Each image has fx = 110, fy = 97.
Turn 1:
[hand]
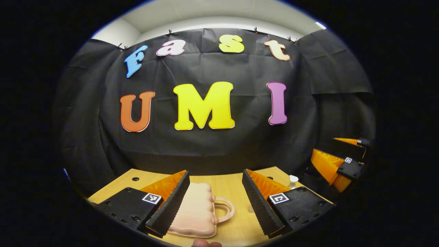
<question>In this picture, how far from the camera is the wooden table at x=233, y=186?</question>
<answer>16.4 inches</answer>
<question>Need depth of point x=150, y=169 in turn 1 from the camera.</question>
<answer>20.1 inches</answer>
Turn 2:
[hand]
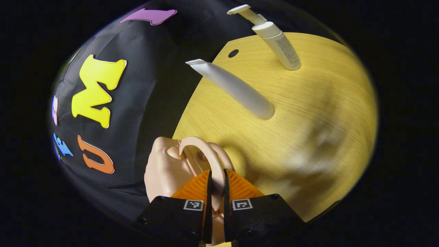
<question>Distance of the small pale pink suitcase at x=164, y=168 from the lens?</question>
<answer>4.8 inches</answer>
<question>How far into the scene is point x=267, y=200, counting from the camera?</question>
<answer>2.1 inches</answer>
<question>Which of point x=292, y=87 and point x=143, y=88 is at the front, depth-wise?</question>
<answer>Point x=292, y=87</answer>
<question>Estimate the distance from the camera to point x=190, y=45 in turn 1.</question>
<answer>19.2 inches</answer>
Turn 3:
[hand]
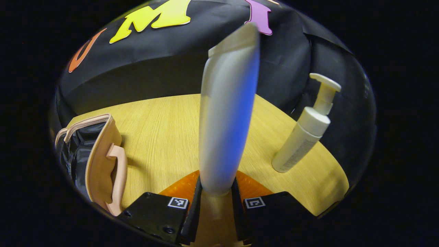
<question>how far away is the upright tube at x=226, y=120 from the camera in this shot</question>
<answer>2.5 inches</answer>
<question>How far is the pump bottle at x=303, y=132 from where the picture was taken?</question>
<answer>4.0 inches</answer>
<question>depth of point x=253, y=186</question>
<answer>3.6 inches</answer>
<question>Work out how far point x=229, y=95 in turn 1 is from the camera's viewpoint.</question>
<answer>20.4 inches</answer>
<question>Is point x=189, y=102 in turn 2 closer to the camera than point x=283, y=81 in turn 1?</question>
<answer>Yes</answer>
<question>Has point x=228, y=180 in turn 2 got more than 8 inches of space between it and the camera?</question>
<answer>No</answer>
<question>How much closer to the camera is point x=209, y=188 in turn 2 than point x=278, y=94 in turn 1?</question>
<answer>18.1 inches</answer>
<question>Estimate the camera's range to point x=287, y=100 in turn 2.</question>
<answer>5.8 inches</answer>
